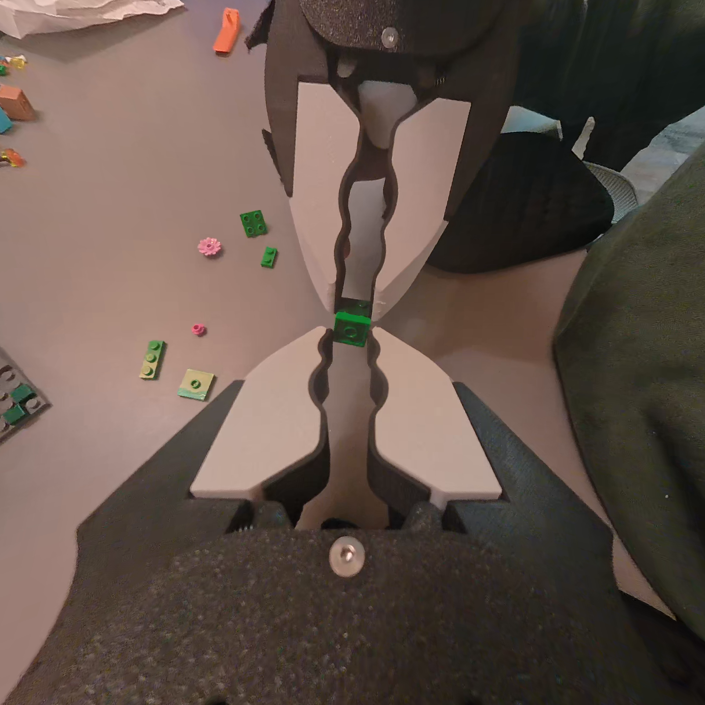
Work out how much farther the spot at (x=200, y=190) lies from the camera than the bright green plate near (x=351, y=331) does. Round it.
10 centimetres
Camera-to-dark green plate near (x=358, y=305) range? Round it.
15 centimetres
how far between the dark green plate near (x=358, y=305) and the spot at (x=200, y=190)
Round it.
18 centimetres
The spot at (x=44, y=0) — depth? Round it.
27 centimetres
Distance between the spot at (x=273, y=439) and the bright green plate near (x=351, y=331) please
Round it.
7 centimetres
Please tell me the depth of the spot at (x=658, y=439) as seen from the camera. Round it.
15 centimetres
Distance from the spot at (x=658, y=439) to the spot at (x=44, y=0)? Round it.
59 centimetres
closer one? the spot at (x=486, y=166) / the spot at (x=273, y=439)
the spot at (x=273, y=439)
